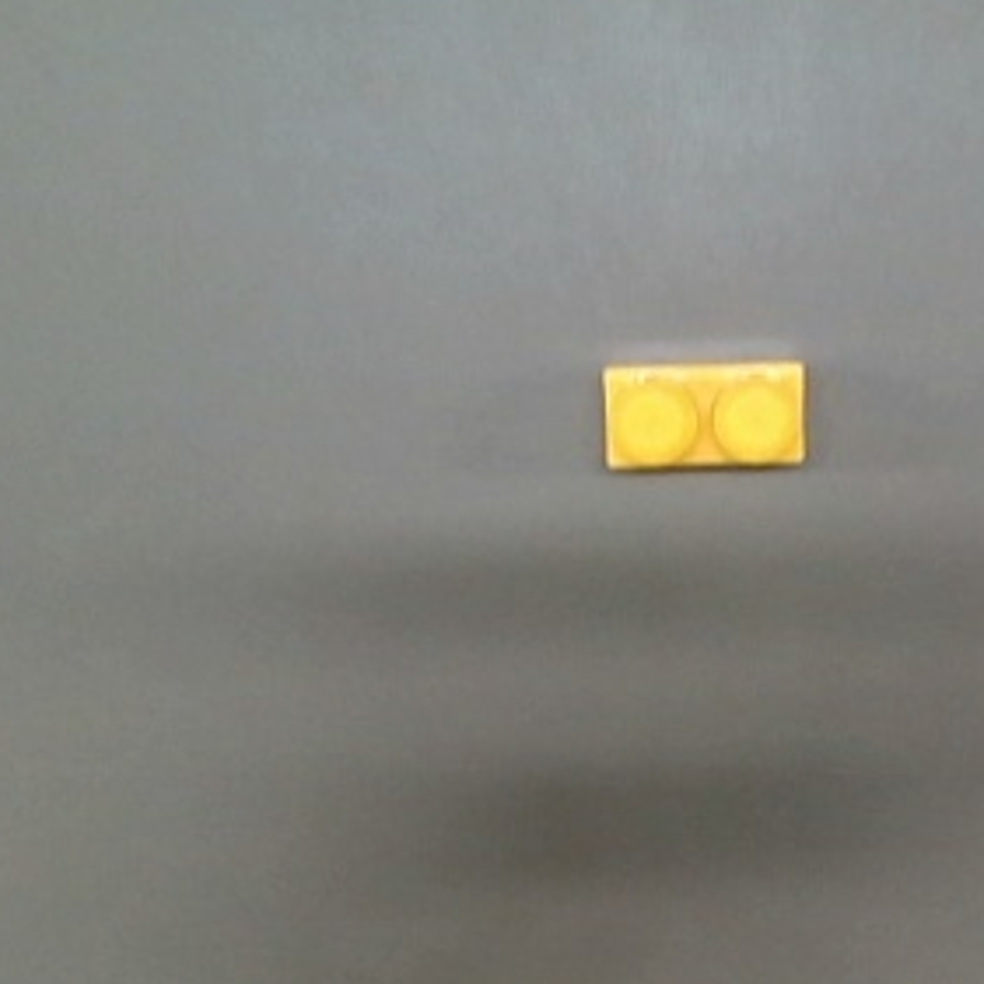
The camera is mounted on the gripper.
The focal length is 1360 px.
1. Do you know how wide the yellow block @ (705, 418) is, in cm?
3.2 centimetres
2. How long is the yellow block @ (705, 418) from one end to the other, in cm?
6.2 centimetres
